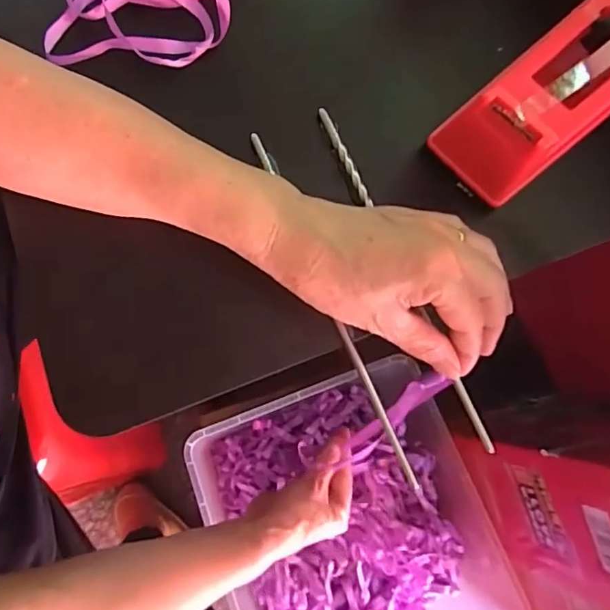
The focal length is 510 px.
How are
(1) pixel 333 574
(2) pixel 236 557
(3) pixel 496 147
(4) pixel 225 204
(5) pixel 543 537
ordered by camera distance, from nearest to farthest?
(4) pixel 225 204
(3) pixel 496 147
(2) pixel 236 557
(5) pixel 543 537
(1) pixel 333 574

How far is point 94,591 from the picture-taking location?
1.242 ft

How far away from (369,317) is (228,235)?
0.278 ft

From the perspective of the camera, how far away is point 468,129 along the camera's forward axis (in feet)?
1.002

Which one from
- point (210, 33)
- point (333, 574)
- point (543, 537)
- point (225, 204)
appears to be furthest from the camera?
point (333, 574)

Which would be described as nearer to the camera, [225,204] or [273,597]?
[225,204]

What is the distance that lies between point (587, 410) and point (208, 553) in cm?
38.9

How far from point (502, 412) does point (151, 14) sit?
0.716m

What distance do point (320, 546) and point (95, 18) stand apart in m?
0.616

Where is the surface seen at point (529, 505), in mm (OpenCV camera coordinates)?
(202, 180, 568)

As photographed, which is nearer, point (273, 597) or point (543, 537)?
point (543, 537)

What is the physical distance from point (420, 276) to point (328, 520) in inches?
13.39

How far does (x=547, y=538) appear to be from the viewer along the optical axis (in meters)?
0.553

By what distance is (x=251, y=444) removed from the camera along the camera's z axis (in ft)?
2.407

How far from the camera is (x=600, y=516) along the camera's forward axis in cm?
45.5

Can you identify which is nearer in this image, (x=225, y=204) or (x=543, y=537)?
(x=225, y=204)

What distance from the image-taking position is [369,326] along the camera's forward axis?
28.6 centimetres

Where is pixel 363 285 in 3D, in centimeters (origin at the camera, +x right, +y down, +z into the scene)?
(2.6, -1.2, 26.4)

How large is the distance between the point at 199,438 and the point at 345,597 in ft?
0.831

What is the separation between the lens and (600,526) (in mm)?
454

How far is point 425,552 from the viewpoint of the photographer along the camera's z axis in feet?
2.285

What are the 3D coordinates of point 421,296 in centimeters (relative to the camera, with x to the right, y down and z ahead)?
(5.5, -0.7, 27.1)

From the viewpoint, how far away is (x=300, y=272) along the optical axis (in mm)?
267
